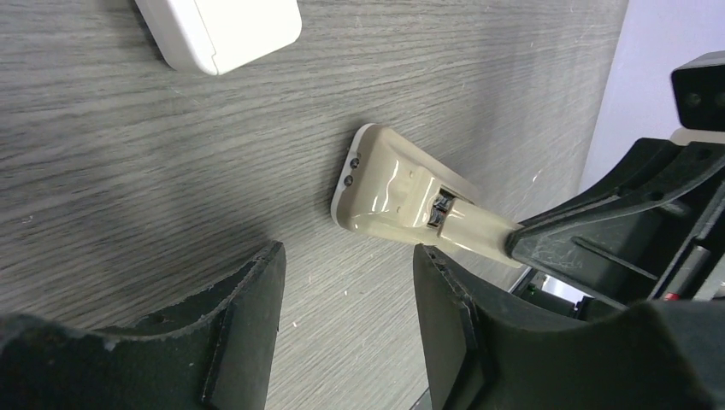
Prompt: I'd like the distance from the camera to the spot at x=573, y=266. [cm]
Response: The spot at x=573, y=266 sits about 20.4 cm away.

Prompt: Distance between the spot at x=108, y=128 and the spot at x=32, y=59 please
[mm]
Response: About 20 mm apart.

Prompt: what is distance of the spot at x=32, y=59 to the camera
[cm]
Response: The depth is 8.1 cm.

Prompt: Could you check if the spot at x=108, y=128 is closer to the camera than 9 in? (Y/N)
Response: Y

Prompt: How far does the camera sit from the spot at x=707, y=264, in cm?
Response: Its depth is about 19.2 cm.

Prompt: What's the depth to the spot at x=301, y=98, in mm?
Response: 140 mm, roughly.

